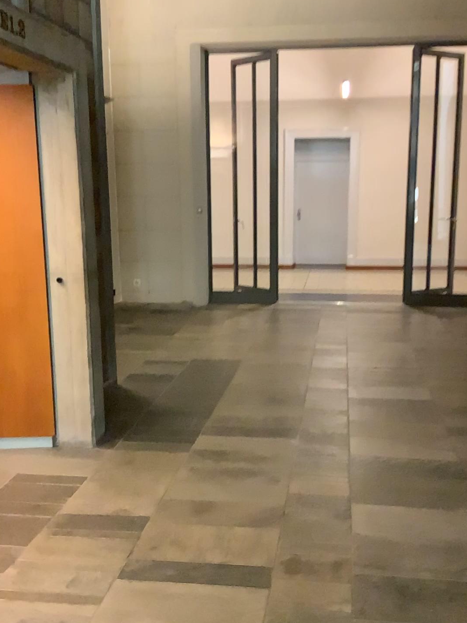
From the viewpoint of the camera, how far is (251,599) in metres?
2.51

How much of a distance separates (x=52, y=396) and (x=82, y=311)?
53 cm

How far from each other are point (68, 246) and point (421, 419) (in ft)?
7.77

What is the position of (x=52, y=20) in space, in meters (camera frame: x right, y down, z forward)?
(-1.04, -1.67, 4.03)

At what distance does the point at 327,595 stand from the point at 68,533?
1168 millimetres

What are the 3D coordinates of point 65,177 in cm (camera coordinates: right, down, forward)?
(-91, -72, 379)

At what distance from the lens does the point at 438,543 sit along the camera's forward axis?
285 cm

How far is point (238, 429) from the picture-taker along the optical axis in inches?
167

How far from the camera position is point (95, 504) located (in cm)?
330

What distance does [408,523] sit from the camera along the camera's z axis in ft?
9.90

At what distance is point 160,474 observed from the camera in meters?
3.63

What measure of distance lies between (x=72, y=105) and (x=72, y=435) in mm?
1842

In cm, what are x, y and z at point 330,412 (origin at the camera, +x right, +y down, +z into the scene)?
(63, 66, 449)

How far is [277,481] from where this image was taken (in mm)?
3504

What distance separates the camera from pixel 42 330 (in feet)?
13.1

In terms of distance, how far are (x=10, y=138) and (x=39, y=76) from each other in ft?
1.21

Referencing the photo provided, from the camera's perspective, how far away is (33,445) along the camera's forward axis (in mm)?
4035
